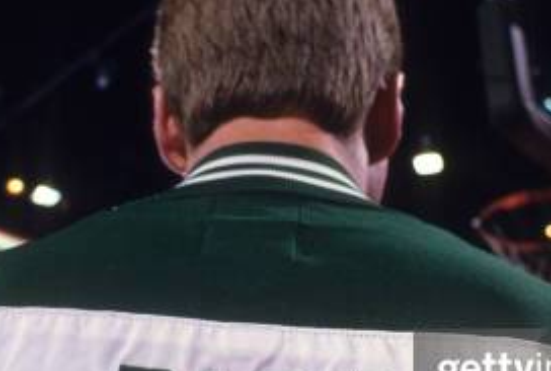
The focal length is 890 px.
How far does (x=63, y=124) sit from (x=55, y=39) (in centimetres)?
130

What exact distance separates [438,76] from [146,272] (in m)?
6.99

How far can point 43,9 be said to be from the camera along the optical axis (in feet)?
20.9

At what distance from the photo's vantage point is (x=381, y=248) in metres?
0.90

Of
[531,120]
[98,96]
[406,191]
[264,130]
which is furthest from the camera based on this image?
[406,191]

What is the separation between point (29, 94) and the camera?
24.3 ft

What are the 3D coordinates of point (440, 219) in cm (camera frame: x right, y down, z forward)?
(173, 36, 929)

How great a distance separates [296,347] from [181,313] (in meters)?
0.12

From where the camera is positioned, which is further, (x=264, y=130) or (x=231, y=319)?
(x=264, y=130)

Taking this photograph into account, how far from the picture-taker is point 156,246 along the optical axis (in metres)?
0.90

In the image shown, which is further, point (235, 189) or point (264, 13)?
point (264, 13)

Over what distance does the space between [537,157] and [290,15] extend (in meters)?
2.54

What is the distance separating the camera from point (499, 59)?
3306 millimetres

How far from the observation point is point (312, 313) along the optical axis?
0.85m

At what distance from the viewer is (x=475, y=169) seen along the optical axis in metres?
8.83

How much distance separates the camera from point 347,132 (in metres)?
1.09

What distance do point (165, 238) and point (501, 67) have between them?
2609 mm

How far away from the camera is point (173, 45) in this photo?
1202 mm

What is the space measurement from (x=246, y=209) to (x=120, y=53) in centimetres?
620

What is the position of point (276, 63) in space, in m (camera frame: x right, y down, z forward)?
(0.00, -0.15, 1.11)

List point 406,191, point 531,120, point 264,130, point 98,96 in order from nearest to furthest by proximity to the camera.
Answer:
point 264,130, point 531,120, point 98,96, point 406,191

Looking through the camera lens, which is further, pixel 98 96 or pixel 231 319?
pixel 98 96

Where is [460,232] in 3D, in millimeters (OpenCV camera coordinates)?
(1990, 502, 9488)
